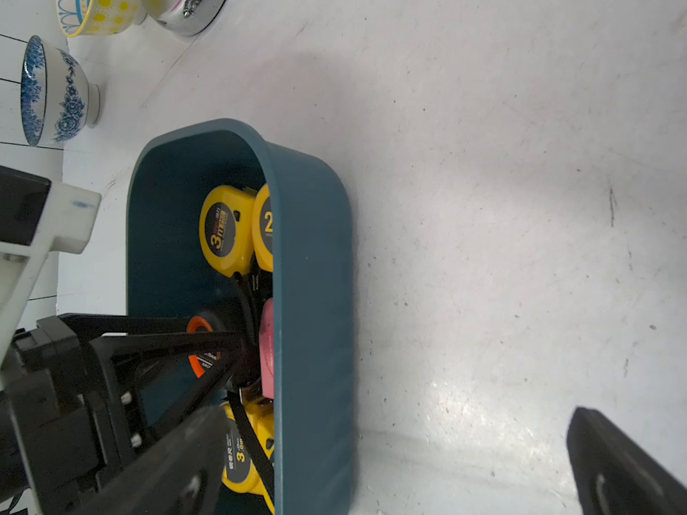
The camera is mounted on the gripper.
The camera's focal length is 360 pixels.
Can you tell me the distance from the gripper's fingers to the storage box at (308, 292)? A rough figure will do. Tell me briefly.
Straight-line range from the fingertips to the storage box at (308, 292): 0.10 m.

